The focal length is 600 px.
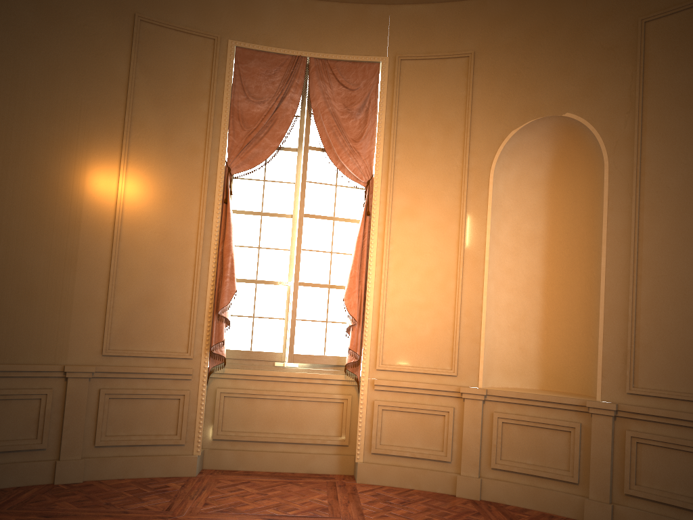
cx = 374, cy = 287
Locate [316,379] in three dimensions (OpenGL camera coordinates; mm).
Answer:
(-522, -827, -5412)

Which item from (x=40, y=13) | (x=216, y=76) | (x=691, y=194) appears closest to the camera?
(x=691, y=194)

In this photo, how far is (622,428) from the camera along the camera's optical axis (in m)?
4.35

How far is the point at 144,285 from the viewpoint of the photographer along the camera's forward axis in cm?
493

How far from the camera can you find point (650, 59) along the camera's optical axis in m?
4.47

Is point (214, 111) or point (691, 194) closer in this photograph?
point (691, 194)

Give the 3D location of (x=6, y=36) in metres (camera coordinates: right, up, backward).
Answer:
(-2.69, 1.83, -4.39)

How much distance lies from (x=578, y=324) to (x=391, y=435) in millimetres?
1831

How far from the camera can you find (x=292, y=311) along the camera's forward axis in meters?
5.33

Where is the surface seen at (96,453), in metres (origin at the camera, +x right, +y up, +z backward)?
(-2.18, -1.31, -4.72)

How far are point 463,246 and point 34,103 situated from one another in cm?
352

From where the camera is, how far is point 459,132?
522cm

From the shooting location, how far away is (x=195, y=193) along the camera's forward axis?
5123mm

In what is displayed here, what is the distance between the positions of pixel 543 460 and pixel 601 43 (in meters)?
3.30

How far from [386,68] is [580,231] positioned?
2249 millimetres

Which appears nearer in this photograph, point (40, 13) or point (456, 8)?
point (40, 13)

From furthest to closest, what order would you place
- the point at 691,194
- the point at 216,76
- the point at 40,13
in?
the point at 216,76 → the point at 40,13 → the point at 691,194

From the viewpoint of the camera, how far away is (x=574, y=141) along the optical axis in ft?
16.6

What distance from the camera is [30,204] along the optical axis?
449 centimetres

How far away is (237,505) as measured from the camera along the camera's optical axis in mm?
4272

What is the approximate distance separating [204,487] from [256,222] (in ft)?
7.57

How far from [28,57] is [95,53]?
1.62 ft

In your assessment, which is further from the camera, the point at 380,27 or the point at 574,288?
the point at 380,27
